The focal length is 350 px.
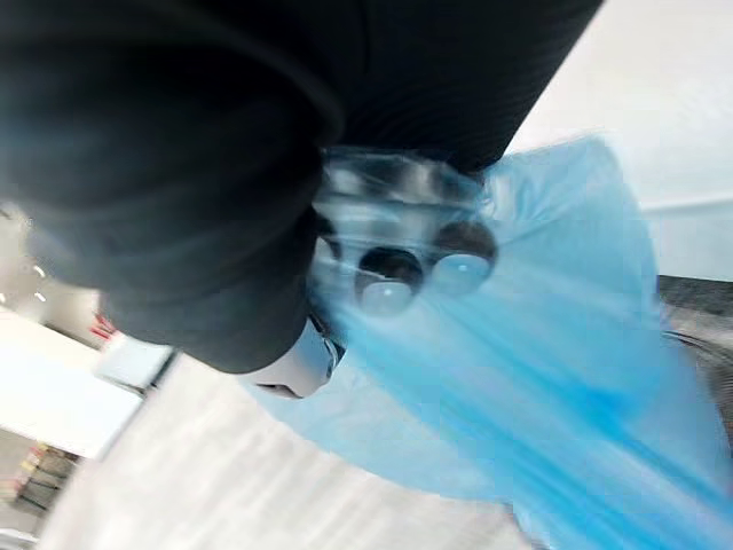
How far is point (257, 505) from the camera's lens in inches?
40.72

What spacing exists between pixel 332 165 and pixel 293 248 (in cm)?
2.3

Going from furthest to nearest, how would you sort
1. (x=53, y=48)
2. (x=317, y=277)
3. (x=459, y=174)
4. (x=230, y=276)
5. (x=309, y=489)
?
1. (x=309, y=489)
2. (x=317, y=277)
3. (x=459, y=174)
4. (x=230, y=276)
5. (x=53, y=48)

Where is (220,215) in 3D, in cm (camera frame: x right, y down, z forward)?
(-1.9, -1.0, 4.7)

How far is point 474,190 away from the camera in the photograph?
9.2 cm

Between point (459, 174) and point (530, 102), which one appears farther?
point (459, 174)

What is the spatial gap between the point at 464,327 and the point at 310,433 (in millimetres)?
84

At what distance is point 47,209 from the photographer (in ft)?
0.147

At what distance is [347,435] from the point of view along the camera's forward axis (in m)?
0.157

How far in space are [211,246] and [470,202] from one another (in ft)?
0.234

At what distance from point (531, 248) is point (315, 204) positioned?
80 mm

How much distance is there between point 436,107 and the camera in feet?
0.199

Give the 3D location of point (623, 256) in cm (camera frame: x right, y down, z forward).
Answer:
(10.6, -1.3, 13.8)

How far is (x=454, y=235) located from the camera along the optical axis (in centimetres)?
10.3

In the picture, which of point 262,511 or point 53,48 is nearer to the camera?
point 53,48

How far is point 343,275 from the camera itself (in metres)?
0.105

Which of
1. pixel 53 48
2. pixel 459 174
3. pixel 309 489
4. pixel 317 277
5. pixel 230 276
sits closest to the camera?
pixel 53 48

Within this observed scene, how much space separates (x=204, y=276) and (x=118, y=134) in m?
0.023

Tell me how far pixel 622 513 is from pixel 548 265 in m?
0.111

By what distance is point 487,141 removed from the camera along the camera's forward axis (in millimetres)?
74

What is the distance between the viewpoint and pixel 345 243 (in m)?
0.098

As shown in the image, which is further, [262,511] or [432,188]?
[262,511]

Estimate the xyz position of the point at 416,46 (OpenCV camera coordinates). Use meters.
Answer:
(0.008, -0.034, 0.048)
